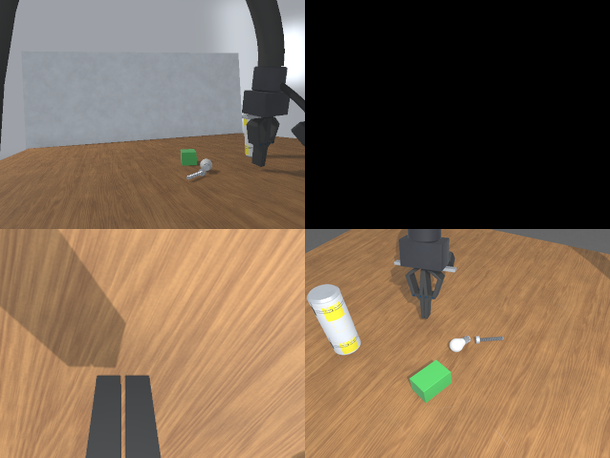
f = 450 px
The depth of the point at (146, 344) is 12 cm.
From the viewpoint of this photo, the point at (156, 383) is 14 cm away.
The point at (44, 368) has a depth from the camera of 13 cm.
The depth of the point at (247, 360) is 13 cm.
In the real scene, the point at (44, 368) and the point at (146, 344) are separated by 3 cm, point to point.
